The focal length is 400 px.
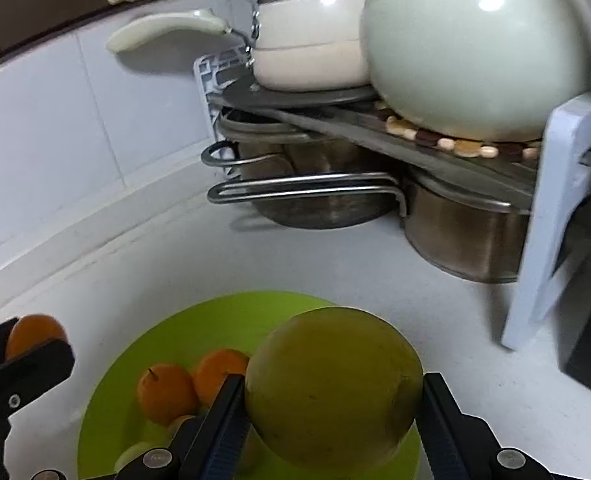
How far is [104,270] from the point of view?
0.41m

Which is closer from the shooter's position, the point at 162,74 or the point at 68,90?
the point at 68,90

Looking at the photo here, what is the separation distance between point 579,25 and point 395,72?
0.362 feet

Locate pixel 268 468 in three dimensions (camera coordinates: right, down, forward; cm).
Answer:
(-1.8, 13.1, 20.3)

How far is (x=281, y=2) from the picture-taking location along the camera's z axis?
304 millimetres

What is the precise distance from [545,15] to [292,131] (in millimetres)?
220

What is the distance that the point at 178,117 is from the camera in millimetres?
463

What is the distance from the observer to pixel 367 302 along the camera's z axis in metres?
0.31

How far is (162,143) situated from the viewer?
1.527 ft

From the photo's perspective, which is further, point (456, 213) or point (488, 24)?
point (456, 213)

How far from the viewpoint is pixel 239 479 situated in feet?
0.66

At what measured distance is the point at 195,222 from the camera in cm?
45.0

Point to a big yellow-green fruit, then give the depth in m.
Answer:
[334,392], 0.088 m

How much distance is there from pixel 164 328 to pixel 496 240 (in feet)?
0.85

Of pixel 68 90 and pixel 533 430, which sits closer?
pixel 533 430

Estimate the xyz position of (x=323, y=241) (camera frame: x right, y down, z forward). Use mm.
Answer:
(27, 2, 382)

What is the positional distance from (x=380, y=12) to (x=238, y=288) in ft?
0.81

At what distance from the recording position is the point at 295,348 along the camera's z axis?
97mm
